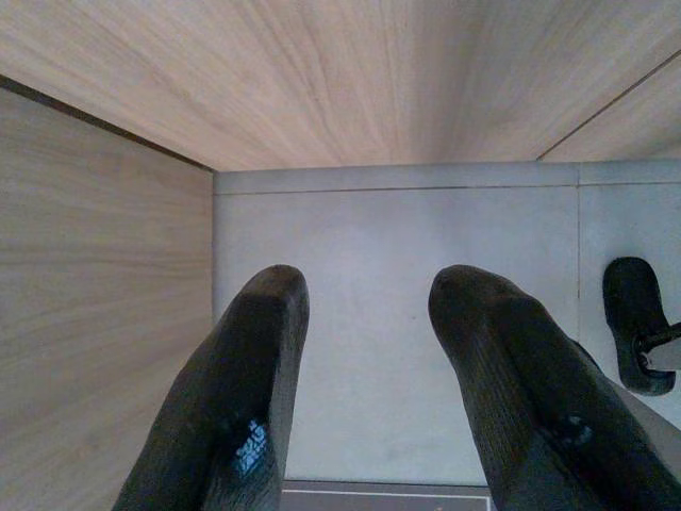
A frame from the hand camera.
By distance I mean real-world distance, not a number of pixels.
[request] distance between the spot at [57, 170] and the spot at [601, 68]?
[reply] Looks like 46.6 centimetres.
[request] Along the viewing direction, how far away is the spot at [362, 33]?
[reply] About 26.9 centimetres from the camera.
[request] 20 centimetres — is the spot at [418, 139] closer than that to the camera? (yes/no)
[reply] no
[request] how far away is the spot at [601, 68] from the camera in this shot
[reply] Its depth is about 32.0 centimetres.
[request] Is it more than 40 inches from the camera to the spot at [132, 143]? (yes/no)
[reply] no
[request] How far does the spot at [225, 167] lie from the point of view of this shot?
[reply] Looks like 68.3 centimetres.
